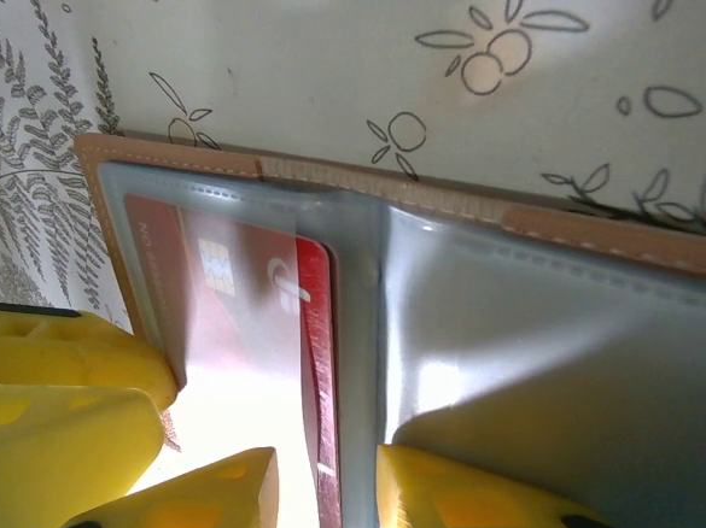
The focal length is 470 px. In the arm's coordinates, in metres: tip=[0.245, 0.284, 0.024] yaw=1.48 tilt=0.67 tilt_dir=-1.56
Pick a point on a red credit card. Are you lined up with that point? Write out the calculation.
Red credit card: at (238, 289)
Going straight down, the gripper lands at: (342, 454)
Offset right in the picture ≈ -0.026 m
Offset up in the picture ≈ 0.030 m
Picture right, in the arm's axes = (cos(yaw), sin(yaw)) = (cos(1.48), sin(1.48)) = (0.091, 0.996)
Picture up, in the arm's axes = (-sin(yaw), cos(yaw)) = (-0.996, 0.091)
Move = offset right · picture right + offset up · picture up = -0.026 · (0.091, 0.996) + 0.030 · (-0.996, 0.091) = (-0.032, -0.023) m
Goal = tip + move = (0.245, 0.284) + (-0.032, -0.023) = (0.213, 0.261) m
Distance to move = √((-0.032)² + (-0.023)²) = 0.039 m
Lined up (within 0.02 m)? 0.039 ≥ 0.02, so no
